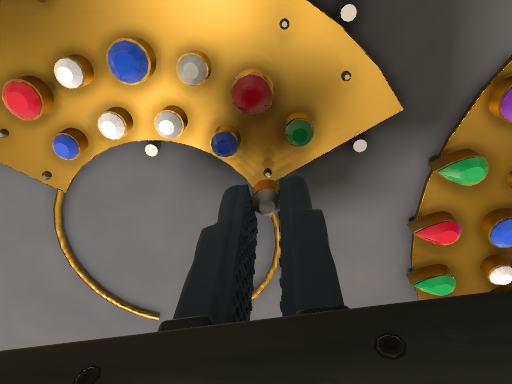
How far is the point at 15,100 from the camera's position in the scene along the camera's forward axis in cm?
15.2

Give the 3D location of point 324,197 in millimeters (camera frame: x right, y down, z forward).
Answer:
(34, 3, 183)

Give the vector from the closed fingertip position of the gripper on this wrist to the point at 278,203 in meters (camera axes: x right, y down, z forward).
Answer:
(0.003, 0.000, -0.021)

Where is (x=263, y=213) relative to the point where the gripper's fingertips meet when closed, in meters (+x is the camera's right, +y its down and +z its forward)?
(-0.002, 0.005, -0.006)

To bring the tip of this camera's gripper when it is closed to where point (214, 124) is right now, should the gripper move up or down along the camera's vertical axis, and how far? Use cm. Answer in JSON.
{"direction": "up", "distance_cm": 3.5}

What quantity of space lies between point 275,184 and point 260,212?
0.01 m

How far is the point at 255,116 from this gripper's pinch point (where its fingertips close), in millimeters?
39

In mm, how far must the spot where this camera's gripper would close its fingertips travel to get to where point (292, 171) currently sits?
31

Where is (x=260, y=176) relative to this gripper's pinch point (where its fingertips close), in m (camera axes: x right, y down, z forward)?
(-0.003, -0.011, 0.023)

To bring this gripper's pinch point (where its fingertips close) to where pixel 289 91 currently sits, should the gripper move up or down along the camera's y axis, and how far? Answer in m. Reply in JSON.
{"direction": "up", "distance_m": 0.047}

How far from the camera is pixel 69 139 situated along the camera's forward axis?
0.16 meters

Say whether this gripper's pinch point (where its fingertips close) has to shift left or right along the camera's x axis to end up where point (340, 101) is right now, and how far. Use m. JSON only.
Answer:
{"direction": "right", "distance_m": 0.032}

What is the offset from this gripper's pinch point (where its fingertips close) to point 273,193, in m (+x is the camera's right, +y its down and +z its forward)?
(0.002, -0.003, -0.008)

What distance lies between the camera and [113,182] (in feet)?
0.61

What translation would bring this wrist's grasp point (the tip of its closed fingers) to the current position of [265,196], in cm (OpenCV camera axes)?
(-0.1, -0.2, -0.9)

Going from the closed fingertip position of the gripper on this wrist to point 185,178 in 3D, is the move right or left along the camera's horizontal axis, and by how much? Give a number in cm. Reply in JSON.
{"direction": "left", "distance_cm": 4.0}

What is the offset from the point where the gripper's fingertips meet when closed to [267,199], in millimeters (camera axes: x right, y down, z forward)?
(-1, -1, -9)

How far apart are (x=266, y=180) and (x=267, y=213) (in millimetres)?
14

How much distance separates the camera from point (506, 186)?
0.564 feet
